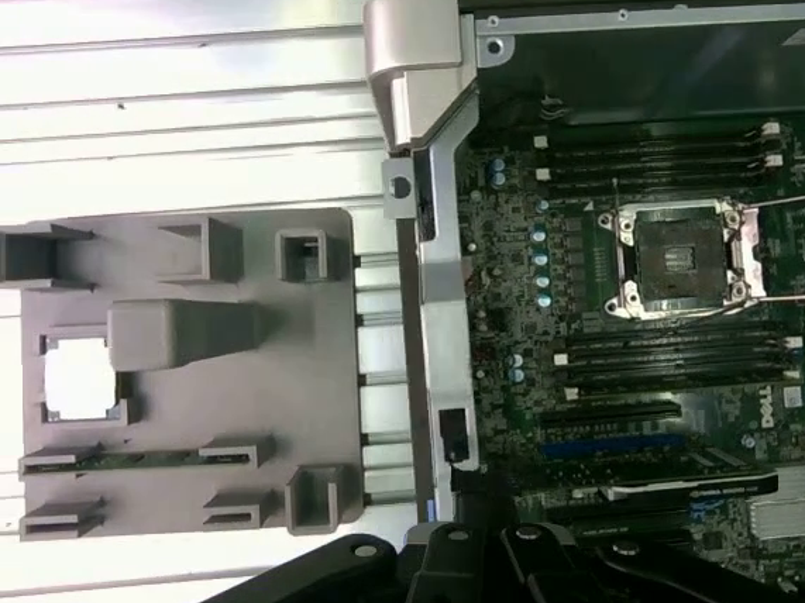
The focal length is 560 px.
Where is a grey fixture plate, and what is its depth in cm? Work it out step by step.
Pixel: (286, 390)
Endpoints: (188, 214), (194, 530)
Span in the image = √((194 − 188)² + (530 − 214)²) = 316 px
True span ≈ 20.4 cm
Depth = focal length × true span / span in the image = 560 × 20.4 / 316 = 36.2 cm
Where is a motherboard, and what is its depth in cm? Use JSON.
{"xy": [684, 310], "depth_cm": 36.0}
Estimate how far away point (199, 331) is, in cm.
26.5
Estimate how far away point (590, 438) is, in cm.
35.7
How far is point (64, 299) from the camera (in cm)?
36.4
